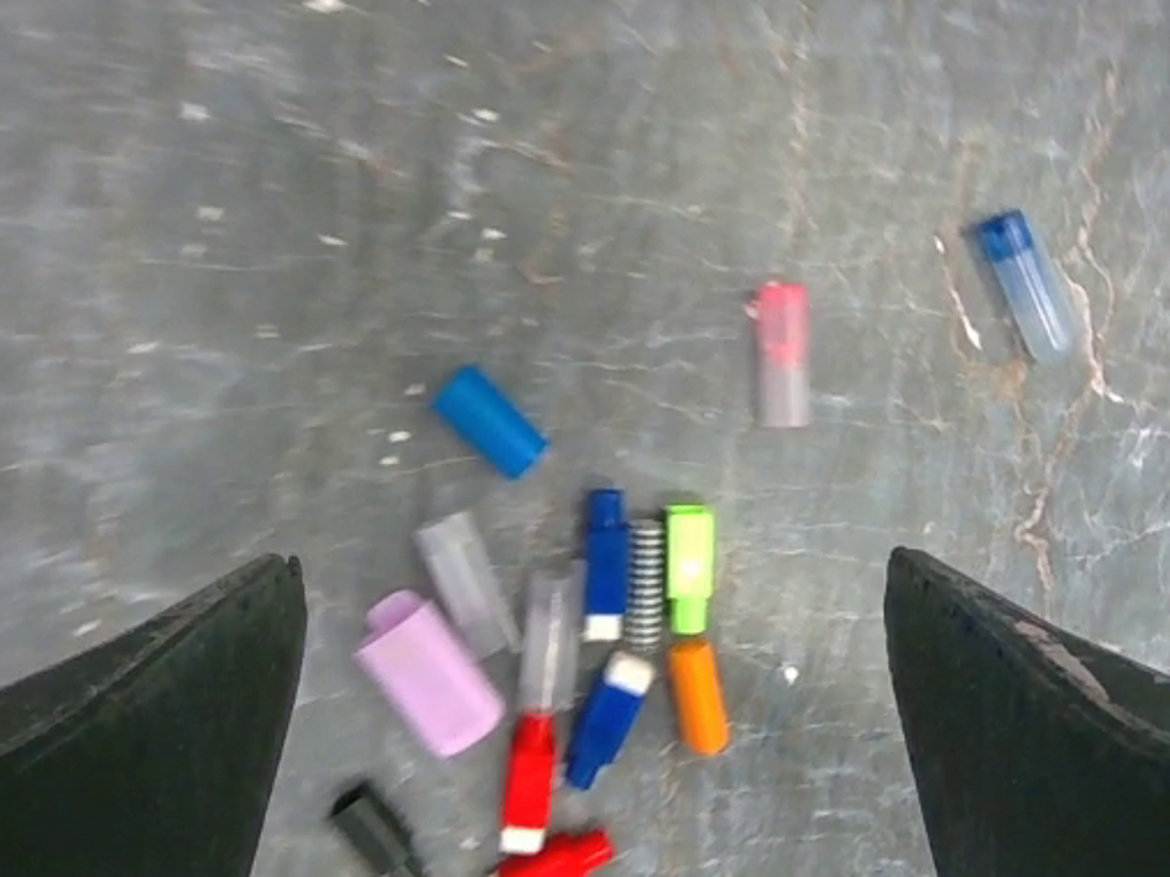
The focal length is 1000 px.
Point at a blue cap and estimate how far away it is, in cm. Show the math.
Pixel: (469, 405)
Opposite edges: (447, 380), (532, 465)
Span in the image = √((532 - 447)² + (465 - 380)²) = 120 px
Physical span ≈ 3.2 cm
Distance = focal length × physical span / span in the image = 1000 × 3.2 / 120 = 26.7 cm
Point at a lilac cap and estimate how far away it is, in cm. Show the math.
Pixel: (414, 658)
Opposite edges: (375, 605), (477, 739)
Span in the image = √((477 - 375)² + (739 - 605)²) = 168 px
Physical span ≈ 4.7 cm
Distance = focal length × physical span / span in the image = 1000 × 4.7 / 168 = 28.0 cm
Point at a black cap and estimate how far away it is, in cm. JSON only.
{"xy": [375, 827], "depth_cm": 28.0}
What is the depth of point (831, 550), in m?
0.289
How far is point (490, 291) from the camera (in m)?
0.272
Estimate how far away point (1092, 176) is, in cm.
28.0
